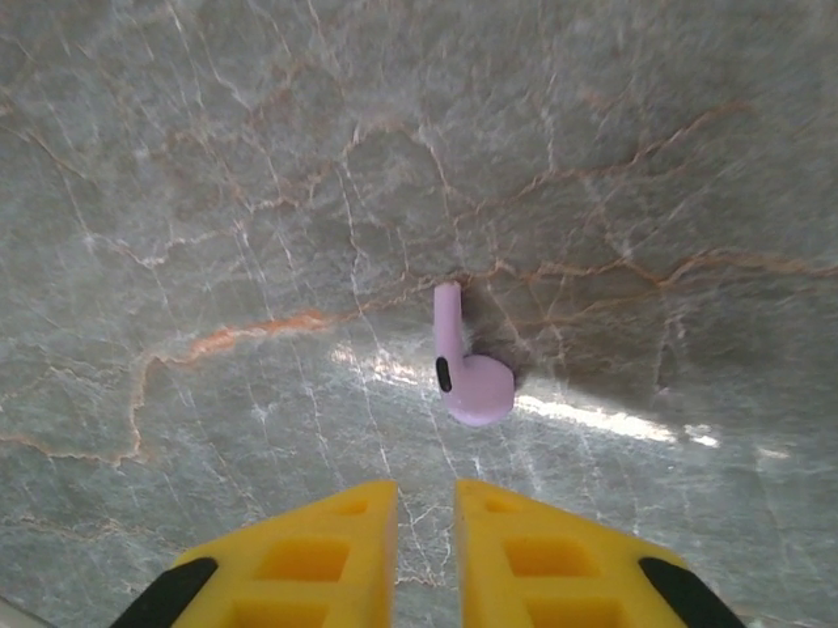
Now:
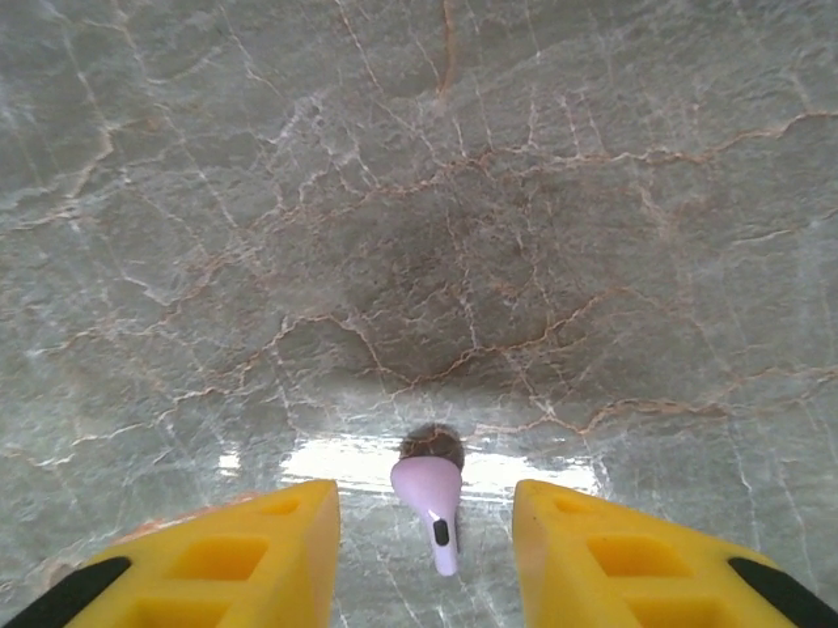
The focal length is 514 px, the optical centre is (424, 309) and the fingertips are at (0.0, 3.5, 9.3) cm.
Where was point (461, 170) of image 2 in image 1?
out of view
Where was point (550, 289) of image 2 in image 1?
[649, 102]
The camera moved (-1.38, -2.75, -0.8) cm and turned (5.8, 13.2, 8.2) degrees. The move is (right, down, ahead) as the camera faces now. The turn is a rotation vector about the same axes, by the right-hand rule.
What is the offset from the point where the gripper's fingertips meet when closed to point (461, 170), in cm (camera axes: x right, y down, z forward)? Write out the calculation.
Match in image 1: out of view, so can't triangulate
Depth ≈ 10.8 cm
Right of the camera = (x - centre x) * depth / focal length = (461 - 424) * 10.8 / 514 = 0.8 cm
Down from the camera = (y - centre y) * depth / focal length = (170 - 309) * 10.8 / 514 = -2.9 cm
Offset = (right, down, depth) - fingertips = (0.8, -2.9, 10.8) - (0.0, 3.5, 9.3) = (0.8, -6.4, 1.5) cm
Would the fingertips close on that exact spot? no
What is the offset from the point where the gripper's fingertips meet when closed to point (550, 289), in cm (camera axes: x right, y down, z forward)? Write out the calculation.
Match in image 1: (649, 102)
Lens distortion: small
With the camera's turn undone = (649, 102) rotated by (-5.8, -13.2, -8.2) degrees = (489, 152)
Parallax in y = 152 - 289 = -137 px
Pixels from centre = 152 - 309 = -157 px
Depth = (focal length * move down - pixels from centre * move ahead) / parallax = (514 * (-2.75) - (-157) * (-0.8)) / (-137) = (-1413.5 - 125.6) / (-137) = -1539.1 / (-137) = 11.2 cm
Right of the camera = (x - centre x) * depth / focal length = (550 - 424) * 11.2 / 514 = 2.7 cm
Down from the camera = (y - centre y) * depth / focal length = (289 - 309) * 11.2 / 514 = -0.4 cm
Offset = (right, down, depth) - fingertips = (2.7, -0.4, 11.2) - (0.0, 3.5, 9.3) = (2.7, -3.9, 1.9) cm
Would the fingertips close on that exact spot? no
